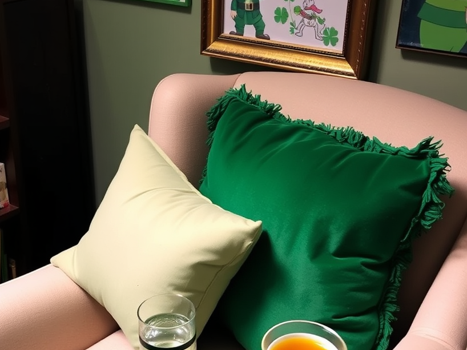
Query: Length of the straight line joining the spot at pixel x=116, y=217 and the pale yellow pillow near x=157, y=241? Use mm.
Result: 117
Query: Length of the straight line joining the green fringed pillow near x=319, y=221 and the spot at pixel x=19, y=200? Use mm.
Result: 877
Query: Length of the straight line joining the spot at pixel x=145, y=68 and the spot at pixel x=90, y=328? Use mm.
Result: 699
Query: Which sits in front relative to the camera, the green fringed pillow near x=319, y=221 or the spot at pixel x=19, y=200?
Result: green fringed pillow near x=319, y=221
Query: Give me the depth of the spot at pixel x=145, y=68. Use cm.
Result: 229.8
